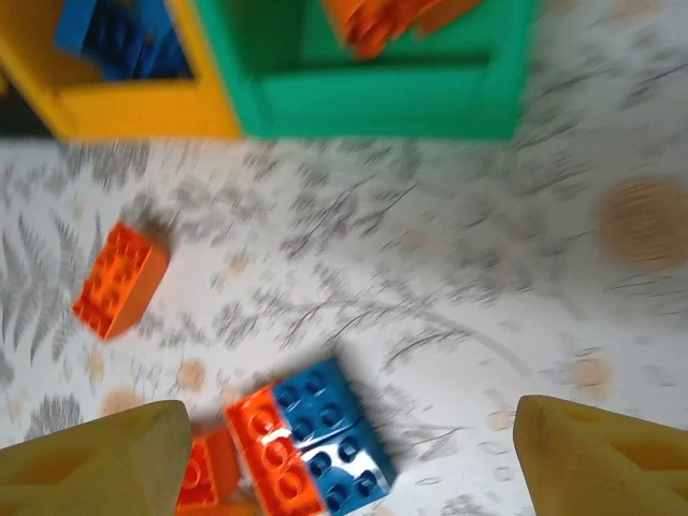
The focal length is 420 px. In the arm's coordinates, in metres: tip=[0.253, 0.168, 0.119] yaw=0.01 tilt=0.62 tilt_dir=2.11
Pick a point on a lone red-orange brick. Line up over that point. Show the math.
Lone red-orange brick: at (120, 280)
Where the gripper would land: (429, 353)
Gap right in the picture ≈ -0.164 m
Gap up in the picture ≈ 0.038 m
Picture right, in the arm's axes = (cos(yaw), sin(yaw)) = (cos(0.01), sin(0.01)) = (1.000, 0.010)
Picture up, in the arm's axes = (-sin(yaw), cos(yaw)) = (-0.010, 1.000)
Move = gap right · picture right + gap up · picture up = -0.164 · (1.000, 0.010) + 0.038 · (-0.010, 1.000) = (-0.164, 0.036) m
New position = tip + move = (0.253, 0.168) + (-0.164, 0.036) = (0.089, 0.204) m
Length of the move = √((-0.164)² + 0.036²) = 0.168 m
Lined up before the move (within 0.02 m)? 0.168 ≥ 0.02, so no
